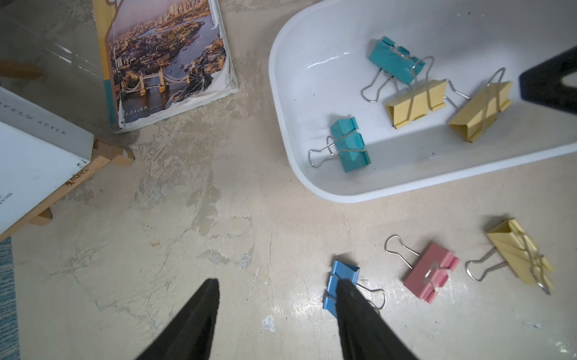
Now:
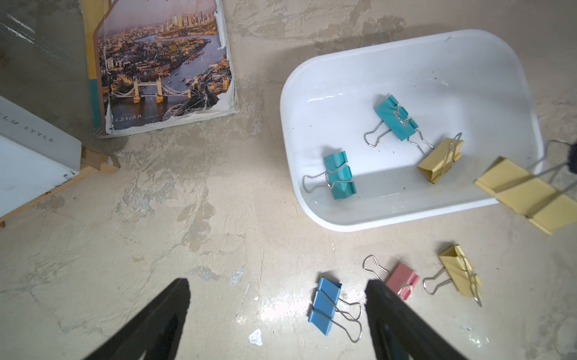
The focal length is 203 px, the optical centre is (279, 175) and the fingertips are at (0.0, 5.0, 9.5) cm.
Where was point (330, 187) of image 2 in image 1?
[340, 159]
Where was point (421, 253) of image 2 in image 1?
[462, 231]
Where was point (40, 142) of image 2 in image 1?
[52, 134]
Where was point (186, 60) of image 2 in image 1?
[183, 46]
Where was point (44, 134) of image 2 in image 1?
[57, 127]
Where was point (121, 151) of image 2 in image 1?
[135, 143]
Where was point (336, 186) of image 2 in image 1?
[343, 156]
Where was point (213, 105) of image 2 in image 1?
[209, 85]
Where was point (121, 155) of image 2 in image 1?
[135, 148]
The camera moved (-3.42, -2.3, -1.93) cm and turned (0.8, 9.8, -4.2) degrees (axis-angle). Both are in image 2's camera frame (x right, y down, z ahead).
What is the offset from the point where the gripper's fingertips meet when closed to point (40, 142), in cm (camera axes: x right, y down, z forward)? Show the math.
Match in image 1: (52, 134)
Lens distortion: small
Without the rotation = (52, 134) rotated by (-0.8, -9.8, 4.2) degrees = (-40, 105)
Disparity in x = -40 - 40 = -80 px
Pixels from centre = -40 - 279 = -319 px
Depth = (focal length × move right - pixels from centre × move ahead) / disparity = (203 × (-3.42) - (-319) × (-1.93)) / (-80) = (-694.26 - 615.67) / (-80) = -1309.93 / (-80) = 16.4 cm
Right of the camera ≈ -19.5 cm
Down from the camera ≈ -2.4 cm
Offset = (right, down, depth) - fingertips = (-19.5, -2.4, 16.4) - (0.0, 5.0, 9.5) = (-19.5, -7.4, 6.9) cm
Between the fingers? no
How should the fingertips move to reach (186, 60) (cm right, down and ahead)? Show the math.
Match in image 1: (183, 46)
Lens distortion: small
Without the rotation = (183, 46) rotated by (-0.8, -9.8, 4.2) degrees = (149, 29)
Disparity in x = 149 - 186 = -37 px
Pixels from centre = 149 - 279 = -130 px
Depth = (focal length × move right - pixels from centre × move ahead) / disparity = (203 × (-3.42) - (-130) × (-1.93)) / (-37) = (-694.26 - 250.9) / (-37) = -945.16 / (-37) = 25.5 cm
Right of the camera ≈ -11.7 cm
Down from the camera ≈ -13.5 cm
Offset = (right, down, depth) - fingertips = (-11.7, -13.5, 25.5) - (0.0, 5.0, 9.5) = (-11.7, -18.5, 16.0) cm
Between the fingers? no
